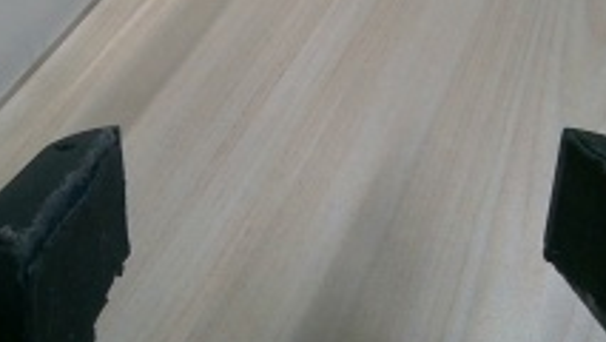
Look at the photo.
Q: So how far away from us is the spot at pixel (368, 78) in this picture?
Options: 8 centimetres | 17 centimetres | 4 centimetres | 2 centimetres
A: 17 centimetres
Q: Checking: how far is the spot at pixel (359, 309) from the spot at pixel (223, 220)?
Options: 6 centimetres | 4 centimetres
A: 4 centimetres
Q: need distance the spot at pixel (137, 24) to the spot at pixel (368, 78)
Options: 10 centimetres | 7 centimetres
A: 7 centimetres
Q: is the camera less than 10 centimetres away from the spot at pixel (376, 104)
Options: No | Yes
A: No
